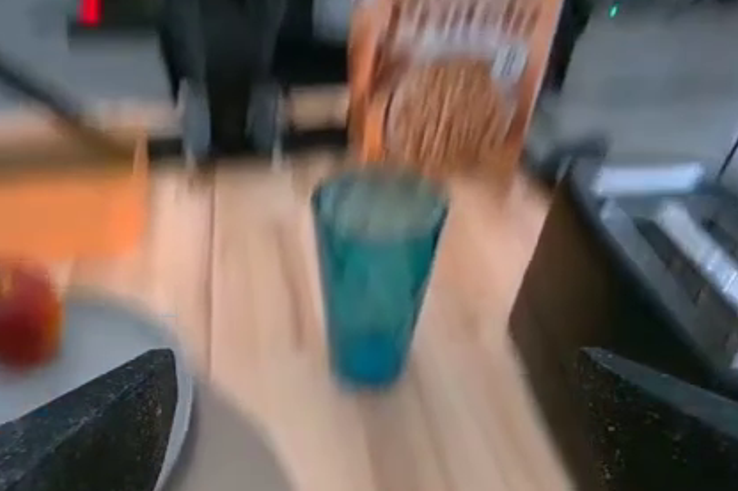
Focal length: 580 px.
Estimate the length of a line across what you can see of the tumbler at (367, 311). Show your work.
Real size ≈ 16.8 cm
Endpoints: (359, 389), (382, 173)
Size in the image = √((382 − 359)² + (389 − 173)²) = 217 px
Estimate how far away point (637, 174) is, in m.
0.392
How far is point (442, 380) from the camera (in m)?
0.460
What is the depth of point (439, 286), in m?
0.548
